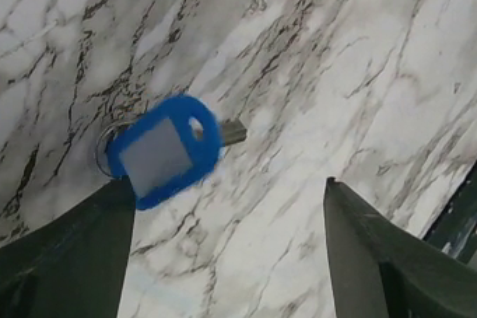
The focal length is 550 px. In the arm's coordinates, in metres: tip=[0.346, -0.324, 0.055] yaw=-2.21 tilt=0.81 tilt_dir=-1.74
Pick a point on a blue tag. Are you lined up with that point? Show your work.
Blue tag: pixel (168, 150)
Where the gripper would land if lowered vertically: (153, 143)
Offset right in the image ≈ -0.007 m, ignoring height (the point only appears right of the landing spot because of the viewpoint)
Offset up in the image ≈ 0.009 m
Image right, in the arm's axes = (cos(yaw), sin(yaw)) = (cos(-2.21), sin(-2.21)) = (-0.597, -0.803)
Image up, in the arm's axes = (-sin(yaw), cos(yaw)) = (0.803, -0.597)
Move = offset right * image right + offset up * image up = -0.007 * (-0.597, -0.803) + 0.009 * (0.803, -0.597) = (0.011, 0.000) m
New position = tip + move = (0.346, -0.324) + (0.011, 0.000) = (0.357, -0.324) m
Length of the move = sqrt(0.011^2 + 0.000^2) = 0.011 m
Lined up (within 0.02 m)? 0.011 < 0.02, so yes
